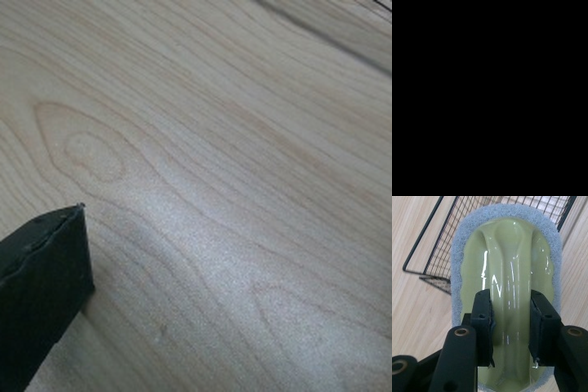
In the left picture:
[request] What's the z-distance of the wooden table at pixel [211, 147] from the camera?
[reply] Somewhere near 115 millimetres.
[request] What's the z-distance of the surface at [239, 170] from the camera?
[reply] Somewhere near 111 millimetres.
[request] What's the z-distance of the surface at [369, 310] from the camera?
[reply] Somewhere near 88 millimetres.
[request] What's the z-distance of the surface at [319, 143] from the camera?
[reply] Somewhere near 113 millimetres.
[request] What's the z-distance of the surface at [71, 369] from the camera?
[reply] Somewhere near 90 millimetres.
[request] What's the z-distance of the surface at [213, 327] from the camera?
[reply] Somewhere near 91 millimetres.
